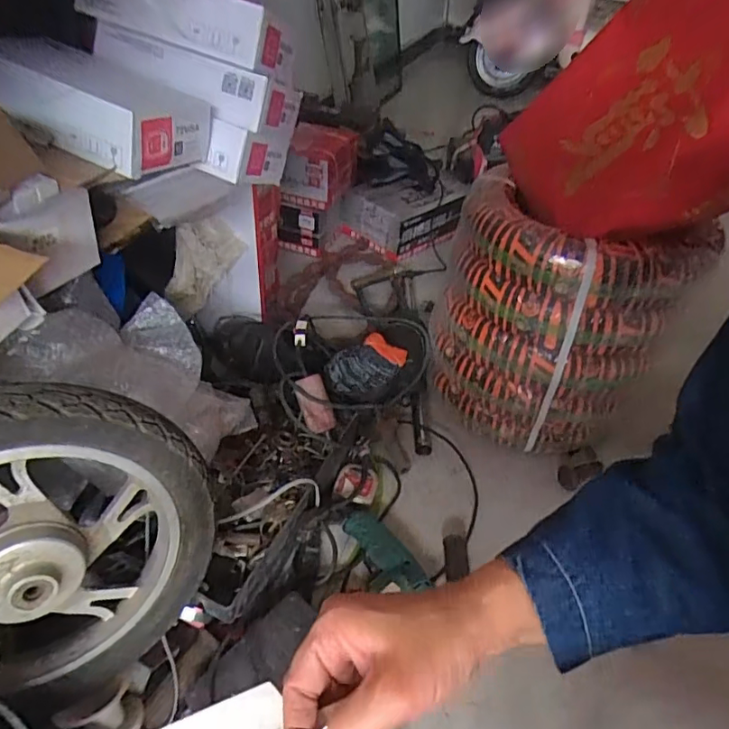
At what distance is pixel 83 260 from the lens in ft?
1.694

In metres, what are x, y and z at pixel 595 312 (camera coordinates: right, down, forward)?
(0.323, -0.073, 0.743)

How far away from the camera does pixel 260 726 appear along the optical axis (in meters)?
0.275

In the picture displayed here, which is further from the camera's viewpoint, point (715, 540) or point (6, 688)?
point (6, 688)

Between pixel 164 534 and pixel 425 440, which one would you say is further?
pixel 425 440

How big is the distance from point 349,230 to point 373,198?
4.15 inches

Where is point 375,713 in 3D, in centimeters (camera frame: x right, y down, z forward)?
(0.5, 16.3, 24.8)

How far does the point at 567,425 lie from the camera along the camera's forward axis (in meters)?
0.896

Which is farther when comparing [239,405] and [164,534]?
[239,405]

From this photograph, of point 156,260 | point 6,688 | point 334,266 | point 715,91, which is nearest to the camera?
point 6,688

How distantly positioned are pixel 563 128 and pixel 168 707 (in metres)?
0.965

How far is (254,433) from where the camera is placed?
82.6cm

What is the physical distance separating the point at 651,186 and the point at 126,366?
690 millimetres

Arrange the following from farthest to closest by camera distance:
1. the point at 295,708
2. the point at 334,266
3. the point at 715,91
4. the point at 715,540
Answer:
the point at 334,266 > the point at 715,91 > the point at 715,540 > the point at 295,708

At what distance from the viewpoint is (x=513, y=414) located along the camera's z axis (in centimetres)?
89.5

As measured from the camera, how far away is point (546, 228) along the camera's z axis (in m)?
0.745

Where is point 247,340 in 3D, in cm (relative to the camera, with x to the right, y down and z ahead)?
(-21.0, -4.3, 95.4)

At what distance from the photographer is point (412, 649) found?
0.866 ft

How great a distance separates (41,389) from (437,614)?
359mm

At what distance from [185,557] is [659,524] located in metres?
0.454

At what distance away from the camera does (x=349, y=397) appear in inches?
35.74

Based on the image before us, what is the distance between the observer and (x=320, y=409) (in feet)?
2.716

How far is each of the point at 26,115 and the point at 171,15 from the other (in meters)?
0.182
